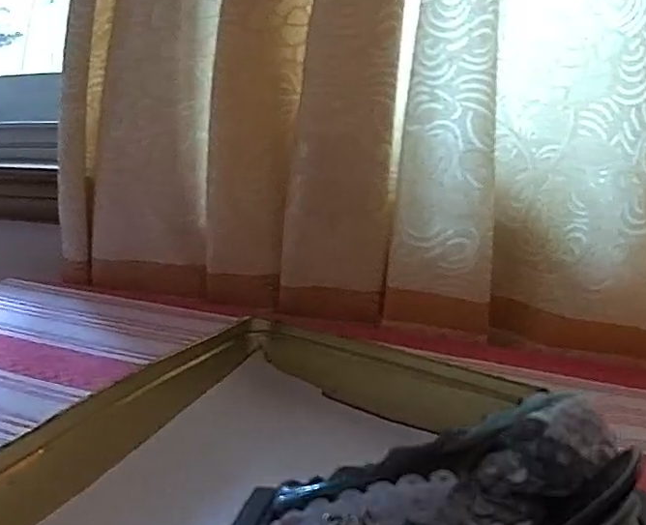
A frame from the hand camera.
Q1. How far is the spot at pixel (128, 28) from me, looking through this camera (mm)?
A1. 485 mm.

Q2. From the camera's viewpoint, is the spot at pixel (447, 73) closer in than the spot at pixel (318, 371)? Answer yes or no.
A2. No.

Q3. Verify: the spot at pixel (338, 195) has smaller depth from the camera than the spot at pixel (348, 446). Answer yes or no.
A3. No.

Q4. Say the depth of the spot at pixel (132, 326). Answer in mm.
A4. 474 mm.

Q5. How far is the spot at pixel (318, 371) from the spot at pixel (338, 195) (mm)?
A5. 176 mm.

